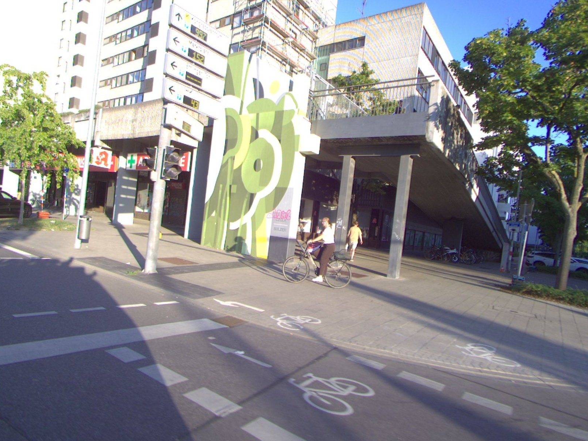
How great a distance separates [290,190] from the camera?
1363 cm

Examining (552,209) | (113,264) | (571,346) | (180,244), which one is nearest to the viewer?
(571,346)

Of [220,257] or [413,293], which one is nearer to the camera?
[413,293]

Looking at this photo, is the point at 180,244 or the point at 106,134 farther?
the point at 106,134

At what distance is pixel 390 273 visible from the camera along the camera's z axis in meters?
12.6

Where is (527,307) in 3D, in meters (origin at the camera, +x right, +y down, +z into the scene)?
(6.53, 2.35, 10.31)

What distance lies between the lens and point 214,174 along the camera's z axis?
15959 mm

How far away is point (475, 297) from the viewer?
35.6ft

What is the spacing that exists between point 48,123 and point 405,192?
51.5ft

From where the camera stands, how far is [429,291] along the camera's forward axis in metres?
10.9

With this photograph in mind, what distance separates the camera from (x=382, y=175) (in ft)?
61.4

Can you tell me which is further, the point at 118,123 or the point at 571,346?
the point at 118,123

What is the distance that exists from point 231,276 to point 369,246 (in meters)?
20.5

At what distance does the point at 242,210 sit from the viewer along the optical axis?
48.9 ft

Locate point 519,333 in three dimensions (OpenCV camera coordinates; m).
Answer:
(4.52, 2.17, 7.36)

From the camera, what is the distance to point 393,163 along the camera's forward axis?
15.9 metres

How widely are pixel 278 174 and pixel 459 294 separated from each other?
7384 mm

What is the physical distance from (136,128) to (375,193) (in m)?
18.0

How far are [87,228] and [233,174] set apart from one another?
6.09 m

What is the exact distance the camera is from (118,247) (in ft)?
43.7

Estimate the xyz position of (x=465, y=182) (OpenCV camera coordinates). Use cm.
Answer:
(769, -165, 1656)

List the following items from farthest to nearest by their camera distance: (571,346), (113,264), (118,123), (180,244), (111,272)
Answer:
1. (118,123)
2. (180,244)
3. (113,264)
4. (111,272)
5. (571,346)

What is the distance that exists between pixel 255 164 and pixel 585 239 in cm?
5557
